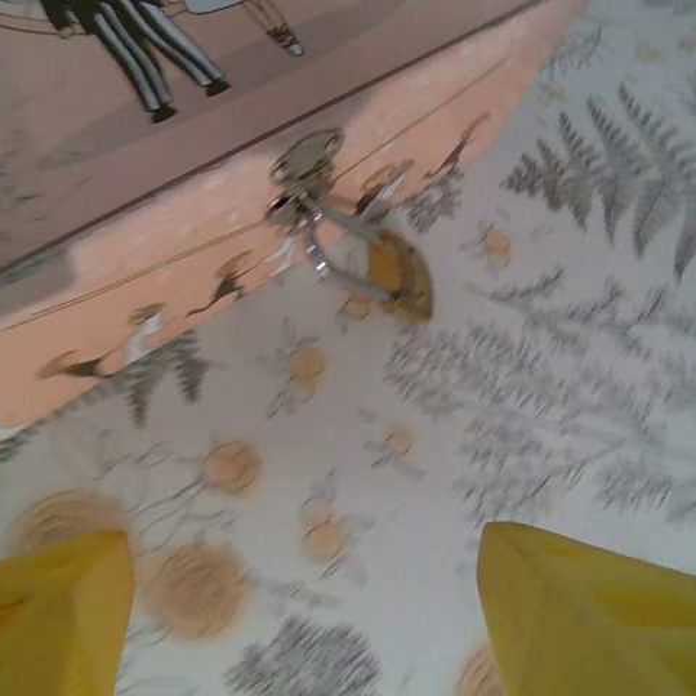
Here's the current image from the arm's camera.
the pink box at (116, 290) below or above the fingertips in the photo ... above
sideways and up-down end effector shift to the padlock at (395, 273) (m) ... right by 0.03, then up by 0.01
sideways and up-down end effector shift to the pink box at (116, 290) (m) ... left by 0.05, then up by 0.02
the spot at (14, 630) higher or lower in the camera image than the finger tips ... lower
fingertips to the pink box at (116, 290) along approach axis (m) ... 0.07
